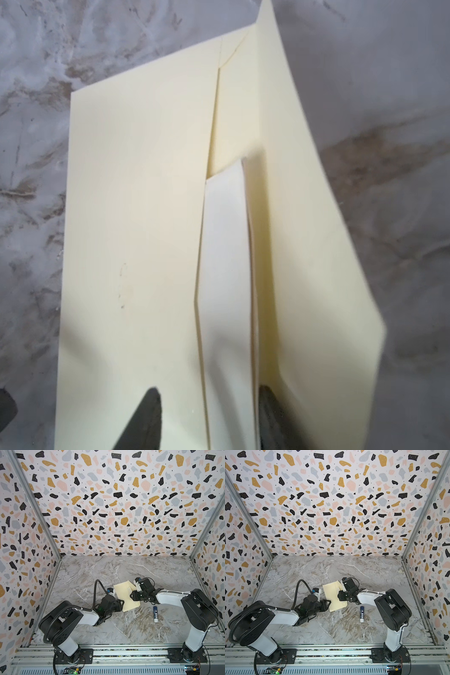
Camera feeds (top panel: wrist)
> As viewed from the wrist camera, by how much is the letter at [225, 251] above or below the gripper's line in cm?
3.1 centimetres up
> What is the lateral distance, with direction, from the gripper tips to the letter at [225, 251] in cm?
0.9 centimetres to the right
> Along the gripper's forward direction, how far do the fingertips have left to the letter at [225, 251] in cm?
approx. 3.9 centimetres
